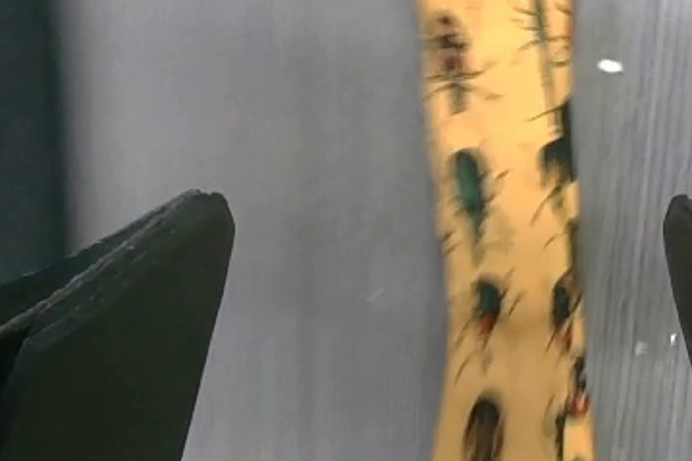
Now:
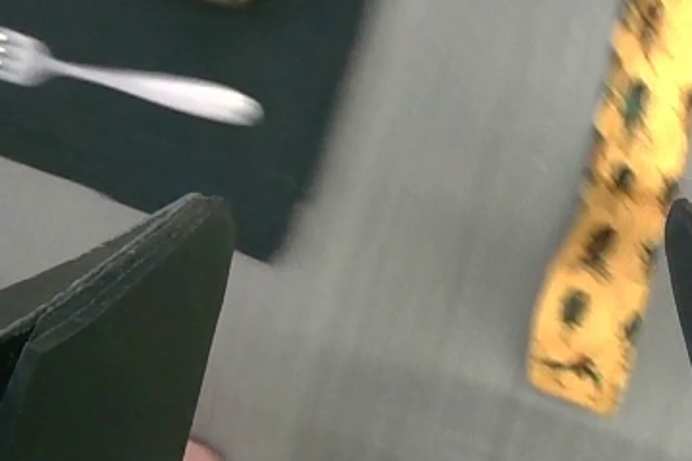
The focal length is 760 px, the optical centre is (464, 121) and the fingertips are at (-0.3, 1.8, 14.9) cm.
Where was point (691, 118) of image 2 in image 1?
[557, 183]
